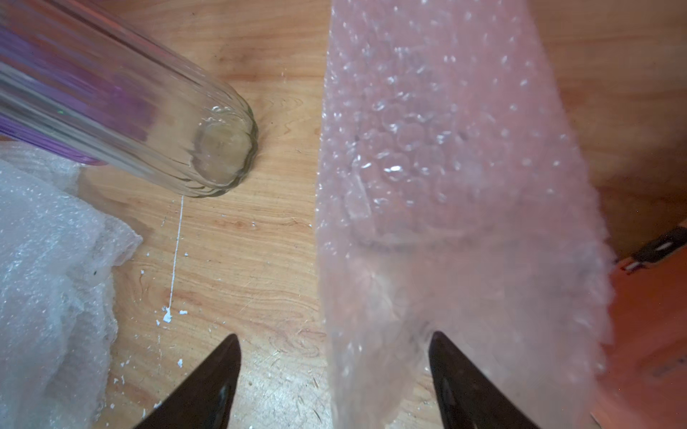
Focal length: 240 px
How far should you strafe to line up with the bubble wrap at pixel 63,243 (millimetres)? Looks like 337mm to the left.
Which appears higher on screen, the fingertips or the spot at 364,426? In the image, the fingertips appear higher than the spot at 364,426.
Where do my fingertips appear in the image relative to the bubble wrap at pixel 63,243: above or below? The fingertips appear below the bubble wrap at pixel 63,243 in the image.
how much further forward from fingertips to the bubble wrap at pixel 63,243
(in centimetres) 18.1cm in the pointing direction.
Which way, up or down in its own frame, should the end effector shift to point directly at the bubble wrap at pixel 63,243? It's down in the gripper's frame.
